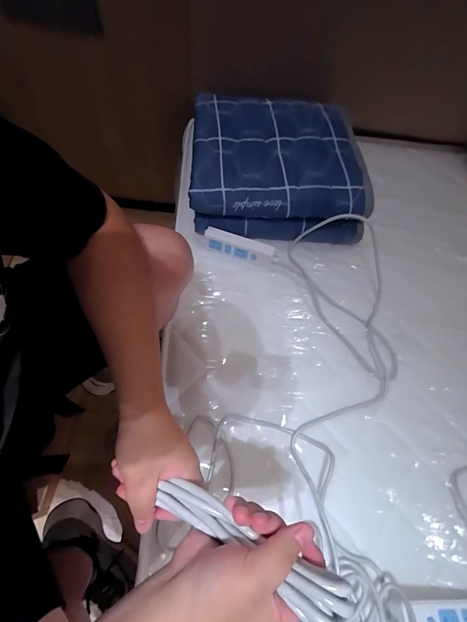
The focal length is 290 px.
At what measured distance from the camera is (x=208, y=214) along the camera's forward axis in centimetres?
67.3

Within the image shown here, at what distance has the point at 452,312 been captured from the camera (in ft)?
2.270

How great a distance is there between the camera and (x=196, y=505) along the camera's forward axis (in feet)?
0.847

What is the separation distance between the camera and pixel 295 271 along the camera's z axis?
704 mm

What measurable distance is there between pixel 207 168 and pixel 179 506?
0.630m

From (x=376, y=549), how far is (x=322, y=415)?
222 mm

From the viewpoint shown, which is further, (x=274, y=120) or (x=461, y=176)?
(x=461, y=176)

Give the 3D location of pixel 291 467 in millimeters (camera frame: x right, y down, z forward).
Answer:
(104, 284, 524)

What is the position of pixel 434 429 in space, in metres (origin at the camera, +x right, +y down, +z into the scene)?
(0.398, 0.235, 0.574)

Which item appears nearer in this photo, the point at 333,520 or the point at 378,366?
the point at 333,520

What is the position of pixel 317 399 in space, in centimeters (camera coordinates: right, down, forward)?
(16.9, 17.8, 58.3)

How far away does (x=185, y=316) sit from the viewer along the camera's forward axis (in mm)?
639

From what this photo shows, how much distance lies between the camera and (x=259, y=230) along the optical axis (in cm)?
71.5

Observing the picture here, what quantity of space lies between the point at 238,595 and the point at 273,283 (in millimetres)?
560

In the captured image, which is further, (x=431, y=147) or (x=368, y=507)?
(x=431, y=147)

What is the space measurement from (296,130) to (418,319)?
1.729ft

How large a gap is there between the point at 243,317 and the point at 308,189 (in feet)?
1.033

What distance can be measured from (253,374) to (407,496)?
345mm

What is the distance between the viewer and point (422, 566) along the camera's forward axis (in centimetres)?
47.2

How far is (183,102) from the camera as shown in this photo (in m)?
0.918

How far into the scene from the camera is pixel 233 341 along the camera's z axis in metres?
0.621

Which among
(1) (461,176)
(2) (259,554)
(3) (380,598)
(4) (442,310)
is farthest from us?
(1) (461,176)

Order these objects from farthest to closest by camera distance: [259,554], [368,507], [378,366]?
1. [378,366]
2. [368,507]
3. [259,554]
